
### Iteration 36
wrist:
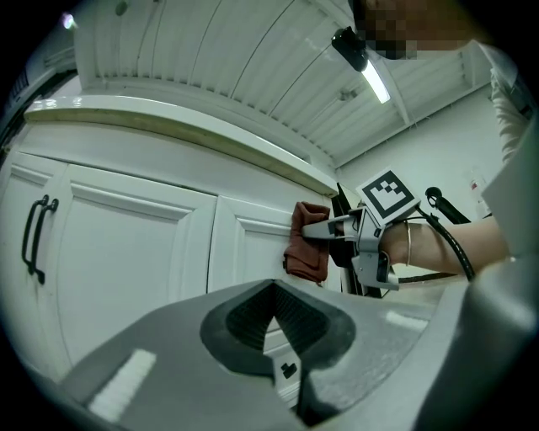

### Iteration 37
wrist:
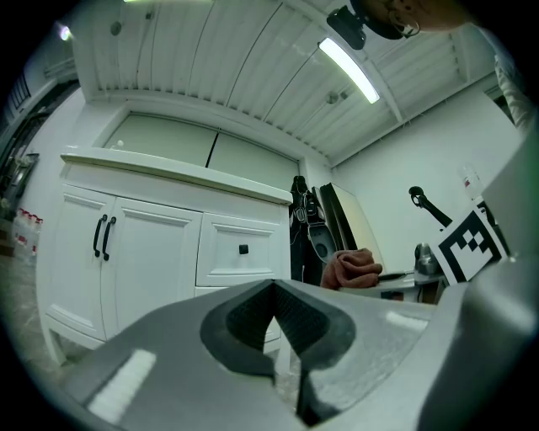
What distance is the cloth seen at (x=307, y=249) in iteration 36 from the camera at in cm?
21.9 cm
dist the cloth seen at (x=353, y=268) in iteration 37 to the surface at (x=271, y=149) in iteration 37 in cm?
272.5 cm
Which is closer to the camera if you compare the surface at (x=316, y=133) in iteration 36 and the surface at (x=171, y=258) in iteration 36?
the surface at (x=171, y=258) in iteration 36
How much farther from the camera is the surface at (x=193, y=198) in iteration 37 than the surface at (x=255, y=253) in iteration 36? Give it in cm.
16.8 cm
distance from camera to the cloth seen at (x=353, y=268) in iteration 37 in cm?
12.9 cm
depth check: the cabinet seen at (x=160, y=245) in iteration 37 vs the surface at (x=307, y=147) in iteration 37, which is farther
the surface at (x=307, y=147) in iteration 37
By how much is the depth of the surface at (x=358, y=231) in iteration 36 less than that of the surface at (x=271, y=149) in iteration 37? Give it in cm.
231.8 cm
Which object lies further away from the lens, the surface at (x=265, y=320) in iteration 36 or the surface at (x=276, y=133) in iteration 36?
the surface at (x=276, y=133) in iteration 36
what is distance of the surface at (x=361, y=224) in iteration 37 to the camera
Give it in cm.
190.4 cm
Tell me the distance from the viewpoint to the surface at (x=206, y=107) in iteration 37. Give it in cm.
165.0 cm
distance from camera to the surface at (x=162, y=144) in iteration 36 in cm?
16.5 cm
